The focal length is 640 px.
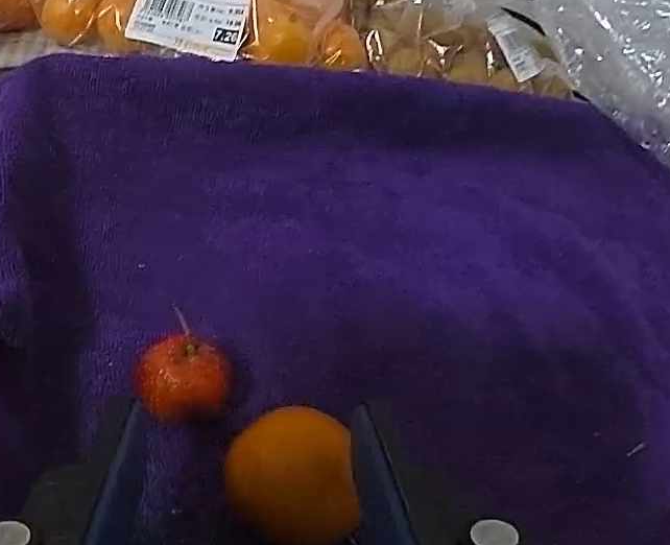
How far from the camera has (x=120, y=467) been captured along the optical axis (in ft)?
0.301

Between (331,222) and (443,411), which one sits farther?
(331,222)

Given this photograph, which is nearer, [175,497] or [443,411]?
[175,497]

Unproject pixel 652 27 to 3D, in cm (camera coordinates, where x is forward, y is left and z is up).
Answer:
(30.1, -17.7, 12.9)

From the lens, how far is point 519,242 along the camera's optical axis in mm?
248

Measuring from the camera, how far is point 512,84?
314 mm

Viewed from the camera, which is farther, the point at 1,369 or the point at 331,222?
the point at 331,222

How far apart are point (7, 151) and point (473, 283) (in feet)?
0.525

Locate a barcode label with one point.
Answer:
(192, 19)

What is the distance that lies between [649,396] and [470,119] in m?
0.138

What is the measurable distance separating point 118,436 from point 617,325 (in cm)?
19.1

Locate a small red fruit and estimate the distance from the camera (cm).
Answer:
(184, 379), 14.8 cm

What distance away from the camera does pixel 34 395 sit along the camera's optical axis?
0.141 meters

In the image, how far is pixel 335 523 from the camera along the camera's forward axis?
0.134 m

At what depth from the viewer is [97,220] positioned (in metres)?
0.199

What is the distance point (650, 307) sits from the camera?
236 millimetres

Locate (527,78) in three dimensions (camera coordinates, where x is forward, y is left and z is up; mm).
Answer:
(314, -102, 99)

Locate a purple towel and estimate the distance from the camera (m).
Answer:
[364,238], 0.228 m

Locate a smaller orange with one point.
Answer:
(291,478)

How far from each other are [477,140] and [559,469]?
0.152m

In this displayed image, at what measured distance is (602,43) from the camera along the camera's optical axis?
0.301m
